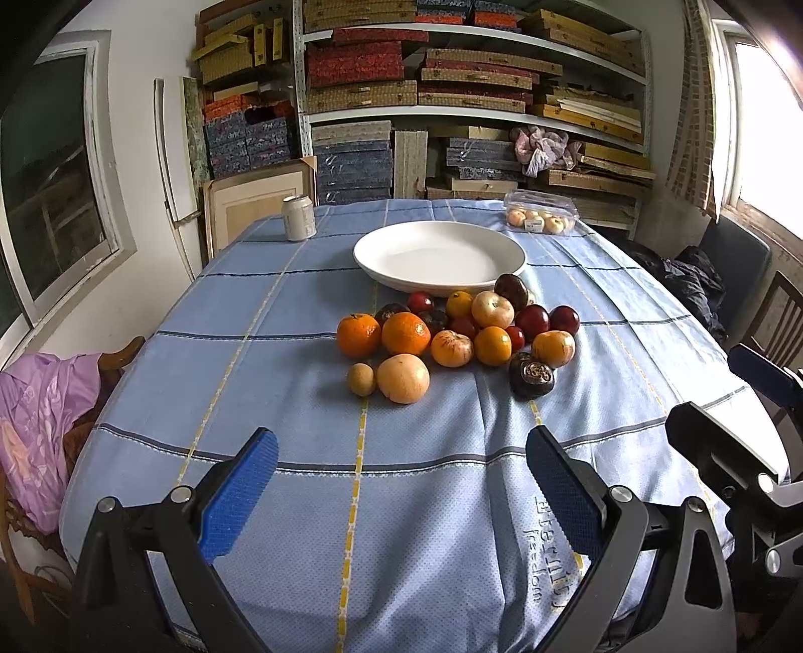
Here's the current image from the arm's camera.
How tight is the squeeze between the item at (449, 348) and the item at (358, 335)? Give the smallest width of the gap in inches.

2.0

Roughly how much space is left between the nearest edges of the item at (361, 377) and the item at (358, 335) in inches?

1.2

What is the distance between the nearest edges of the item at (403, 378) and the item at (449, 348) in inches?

0.9

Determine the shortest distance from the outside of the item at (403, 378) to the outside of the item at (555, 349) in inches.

4.3

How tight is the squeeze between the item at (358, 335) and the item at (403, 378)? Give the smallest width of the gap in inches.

1.3

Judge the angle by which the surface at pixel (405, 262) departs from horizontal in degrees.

1

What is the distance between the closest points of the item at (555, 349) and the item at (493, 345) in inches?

1.0

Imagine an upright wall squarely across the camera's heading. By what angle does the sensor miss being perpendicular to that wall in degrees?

53

